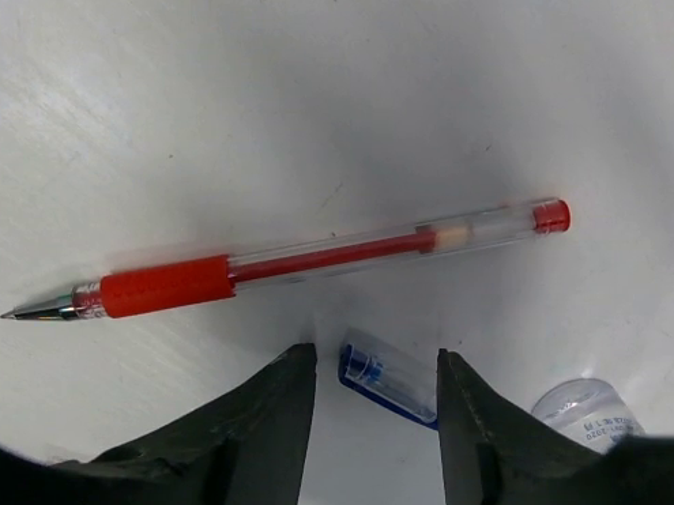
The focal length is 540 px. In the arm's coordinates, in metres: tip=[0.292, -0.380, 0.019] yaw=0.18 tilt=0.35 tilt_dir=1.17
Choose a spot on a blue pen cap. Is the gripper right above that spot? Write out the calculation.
Blue pen cap: pixel (376, 369)
Spot straight below the gripper: (370, 354)
Offset right in the picture: about 0.001 m
Offset up in the picture: about -0.004 m
Picture right, in the arm's axes = (cos(yaw), sin(yaw)) = (cos(0.18), sin(0.18)) = (0.984, 0.179)
Picture up, in the arm's axes = (-sin(yaw), cos(yaw)) = (-0.179, 0.984)
Move = offset right * picture right + offset up * picture up = 0.001 * (0.984, 0.179) + (-0.004) * (-0.179, 0.984) = (0.002, -0.004) m
Goal = tip + move = (0.292, -0.380) + (0.002, -0.004) = (0.294, -0.384) m
Distance to move = sqrt(0.002^2 + (-0.004)^2) = 0.004 m
Lined up (within 0.02 m)? 0.004 < 0.02, so yes
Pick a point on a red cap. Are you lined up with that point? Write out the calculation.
Red cap: pixel (552, 215)
Spot straight below the gripper: (370, 354)
Offset right in the picture: about 0.047 m
Offset up in the picture: about 0.040 m
Picture right, in the arm's axes = (cos(yaw), sin(yaw)) = (cos(0.18), sin(0.18)) = (0.984, 0.179)
Picture up, in the arm's axes = (-sin(yaw), cos(yaw)) = (-0.179, 0.984)
Move = offset right * picture right + offset up * picture up = 0.047 * (0.984, 0.179) + 0.040 * (-0.179, 0.984) = (0.039, 0.048) m
Goal = tip + move = (0.292, -0.380) + (0.039, 0.048) = (0.331, -0.332) m
Distance to move = sqrt(0.039^2 + 0.048^2) = 0.062 m
Lined up (within 0.02 m)? 0.062 >= 0.02, so no
